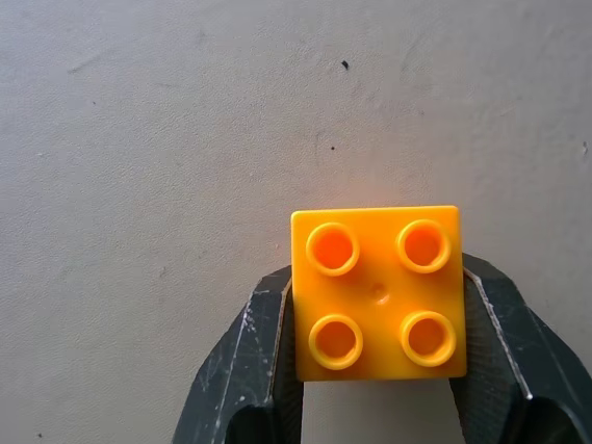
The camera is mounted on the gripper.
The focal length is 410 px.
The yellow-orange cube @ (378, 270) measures 3.4 cm across.
